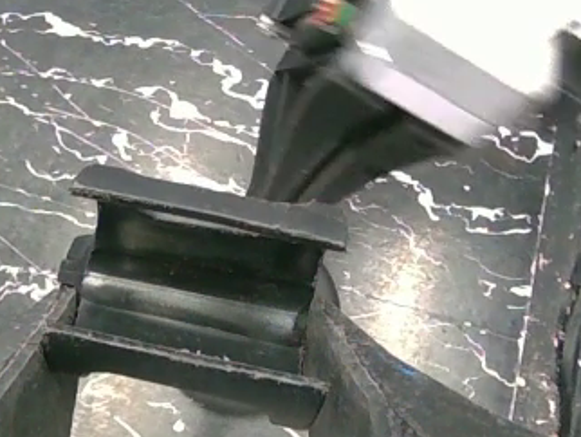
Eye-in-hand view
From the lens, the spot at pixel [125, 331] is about 5 inches away.
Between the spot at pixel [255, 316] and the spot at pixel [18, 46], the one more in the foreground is the spot at pixel [255, 316].
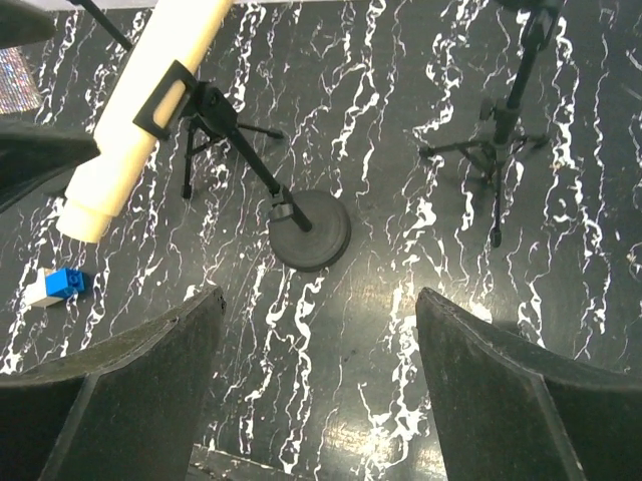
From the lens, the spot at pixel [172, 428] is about 4 inches away.
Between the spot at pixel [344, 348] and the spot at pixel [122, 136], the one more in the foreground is the spot at pixel [122, 136].
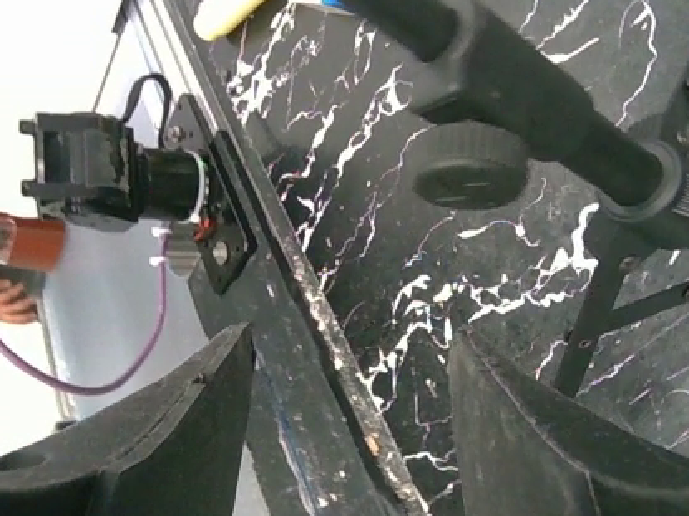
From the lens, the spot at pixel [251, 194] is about 21 inches away.
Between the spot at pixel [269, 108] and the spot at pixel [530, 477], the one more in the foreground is the spot at pixel [530, 477].
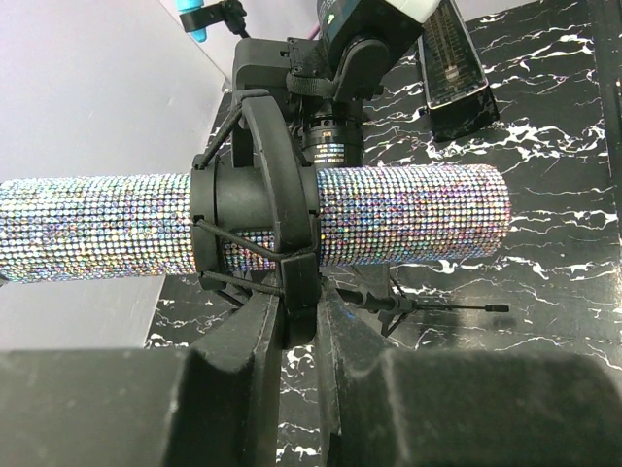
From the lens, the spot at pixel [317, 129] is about 13 inches away.
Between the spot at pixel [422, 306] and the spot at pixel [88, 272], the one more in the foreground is the spot at pixel [88, 272].
